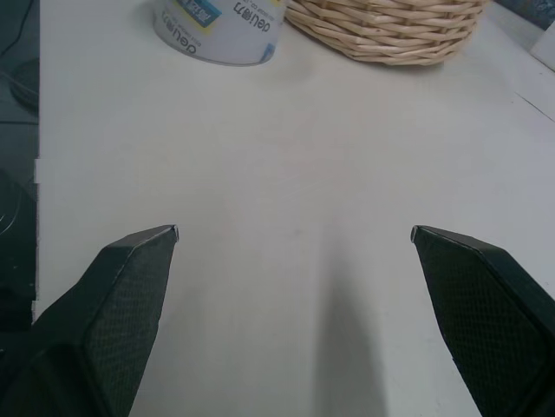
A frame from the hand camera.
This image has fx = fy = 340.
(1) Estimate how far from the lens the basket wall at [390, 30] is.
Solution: 254 mm
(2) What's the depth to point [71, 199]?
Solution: 132 mm
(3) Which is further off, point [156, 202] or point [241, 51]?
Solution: point [241, 51]
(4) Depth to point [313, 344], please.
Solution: 116 mm
